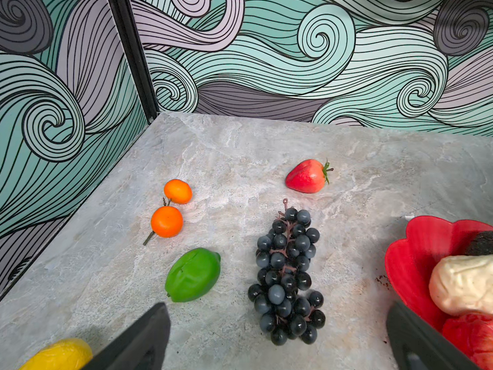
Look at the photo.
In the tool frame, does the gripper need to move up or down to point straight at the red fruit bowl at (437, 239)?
down

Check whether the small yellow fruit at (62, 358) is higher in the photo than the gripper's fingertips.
no

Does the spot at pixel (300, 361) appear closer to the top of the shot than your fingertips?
no

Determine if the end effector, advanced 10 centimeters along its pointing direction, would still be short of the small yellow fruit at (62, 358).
no

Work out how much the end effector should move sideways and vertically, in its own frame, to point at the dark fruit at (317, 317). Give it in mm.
right by 44 millimeters / down by 158 millimeters

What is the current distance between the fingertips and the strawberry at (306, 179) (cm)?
approx. 31.1 centimeters

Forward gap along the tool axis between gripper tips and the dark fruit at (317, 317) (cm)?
approx. 10.0 centimeters

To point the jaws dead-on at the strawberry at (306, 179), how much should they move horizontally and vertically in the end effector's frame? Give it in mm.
right by 49 millimeters / down by 91 millimeters

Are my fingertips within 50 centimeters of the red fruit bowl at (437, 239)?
yes

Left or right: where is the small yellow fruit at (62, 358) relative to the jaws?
left

